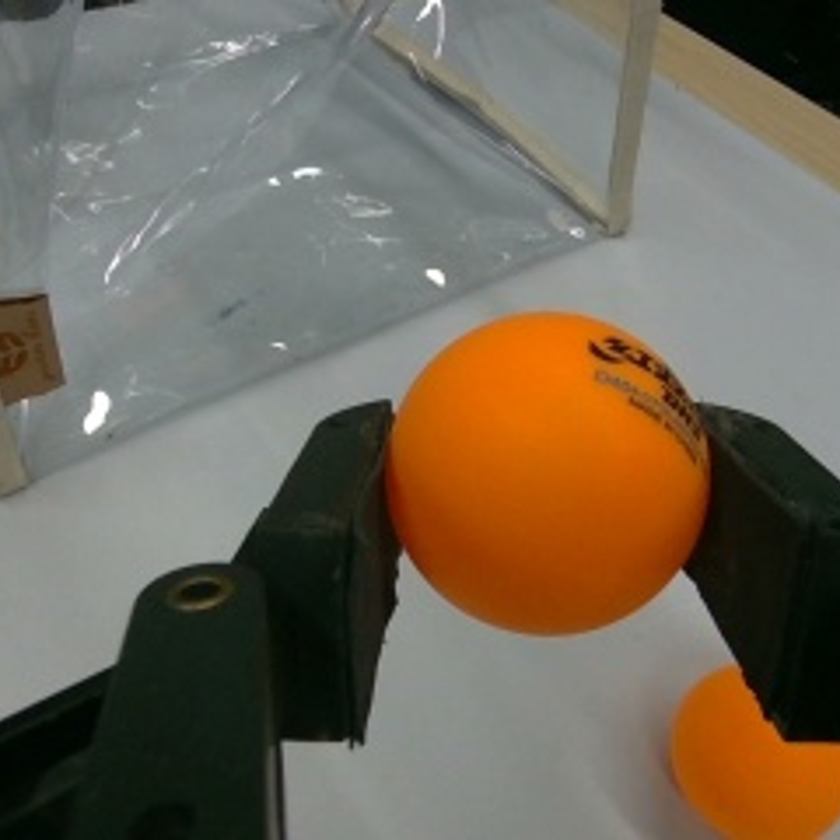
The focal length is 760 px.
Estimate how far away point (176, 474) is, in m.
0.23
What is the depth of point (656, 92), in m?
0.40
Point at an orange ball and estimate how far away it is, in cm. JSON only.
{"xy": [547, 477], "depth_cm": 6.6}
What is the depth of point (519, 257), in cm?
30.4
